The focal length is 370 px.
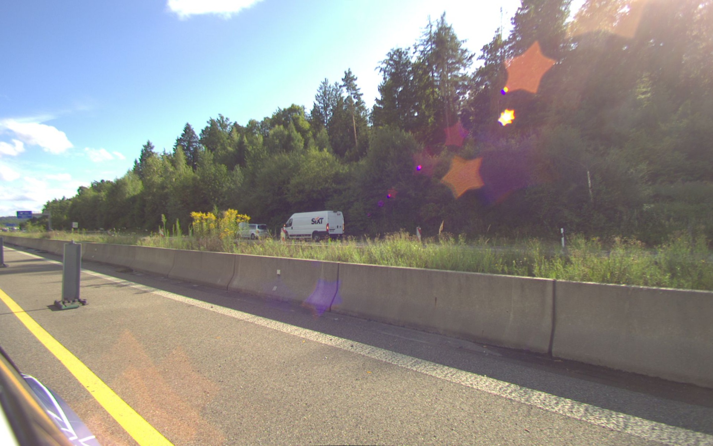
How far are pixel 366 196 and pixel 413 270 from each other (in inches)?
1180

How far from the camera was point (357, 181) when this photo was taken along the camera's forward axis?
37165 millimetres

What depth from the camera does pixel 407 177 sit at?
31.6m

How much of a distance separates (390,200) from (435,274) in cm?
2796

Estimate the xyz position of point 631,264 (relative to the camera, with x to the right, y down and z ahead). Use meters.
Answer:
(3.23, 0.48, 4.27)

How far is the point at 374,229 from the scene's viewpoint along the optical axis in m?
33.3

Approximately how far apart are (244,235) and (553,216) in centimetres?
2085

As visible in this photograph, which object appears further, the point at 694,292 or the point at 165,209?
the point at 165,209

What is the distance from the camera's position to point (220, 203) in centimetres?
5443

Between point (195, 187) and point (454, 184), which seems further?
point (195, 187)

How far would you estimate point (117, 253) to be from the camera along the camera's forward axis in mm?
15033

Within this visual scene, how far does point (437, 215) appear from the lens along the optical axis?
2964cm

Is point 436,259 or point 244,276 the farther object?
point 244,276

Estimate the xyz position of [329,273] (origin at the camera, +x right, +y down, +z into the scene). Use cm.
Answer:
(-39, 91, 669)

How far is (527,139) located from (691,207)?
1130 centimetres

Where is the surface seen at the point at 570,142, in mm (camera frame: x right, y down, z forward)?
(15216, -5335, 25692)

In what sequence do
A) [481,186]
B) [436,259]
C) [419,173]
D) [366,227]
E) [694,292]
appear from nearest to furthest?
[694,292] < [436,259] < [481,186] < [419,173] < [366,227]

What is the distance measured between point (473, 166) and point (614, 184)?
9.22m

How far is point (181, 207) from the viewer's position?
2257 inches

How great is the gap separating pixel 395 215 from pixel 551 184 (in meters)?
13.0

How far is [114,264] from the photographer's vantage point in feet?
47.9

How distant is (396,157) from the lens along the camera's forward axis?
31648mm

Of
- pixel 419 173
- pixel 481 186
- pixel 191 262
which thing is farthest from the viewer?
pixel 419 173
